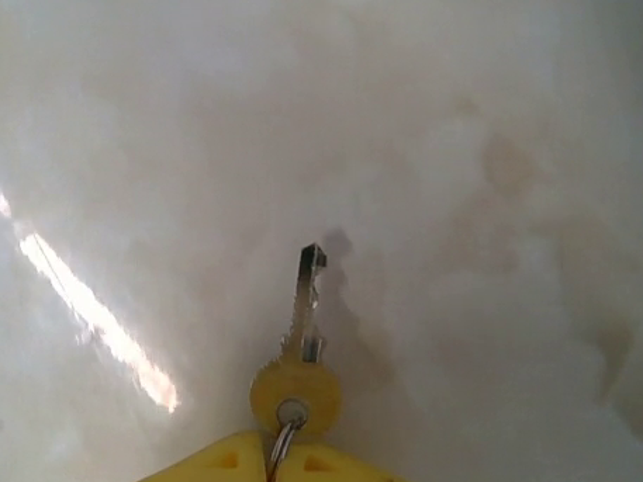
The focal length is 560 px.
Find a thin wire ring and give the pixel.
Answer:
(277, 450)

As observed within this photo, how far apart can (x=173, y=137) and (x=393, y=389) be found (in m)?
0.055

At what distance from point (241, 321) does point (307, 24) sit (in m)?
0.048

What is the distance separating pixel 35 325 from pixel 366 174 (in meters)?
0.063

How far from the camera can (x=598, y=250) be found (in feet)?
0.293

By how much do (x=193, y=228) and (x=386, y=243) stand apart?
3.1 centimetres

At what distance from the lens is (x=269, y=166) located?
88 mm

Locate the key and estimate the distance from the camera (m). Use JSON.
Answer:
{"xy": [307, 314], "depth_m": 0.090}

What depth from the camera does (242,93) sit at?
8.7 cm

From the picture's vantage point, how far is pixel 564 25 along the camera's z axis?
8.5 cm

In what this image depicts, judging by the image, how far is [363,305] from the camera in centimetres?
9.1

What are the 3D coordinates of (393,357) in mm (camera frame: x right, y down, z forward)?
(12, 19, 92)

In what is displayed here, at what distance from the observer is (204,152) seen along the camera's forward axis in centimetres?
8.8

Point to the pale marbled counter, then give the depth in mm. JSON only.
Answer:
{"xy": [31, 82], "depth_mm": 87}

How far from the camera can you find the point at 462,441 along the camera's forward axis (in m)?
0.094

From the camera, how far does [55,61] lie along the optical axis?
0.087 m

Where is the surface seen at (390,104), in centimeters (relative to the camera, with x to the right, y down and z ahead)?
(1.0, -2.1, 8.7)
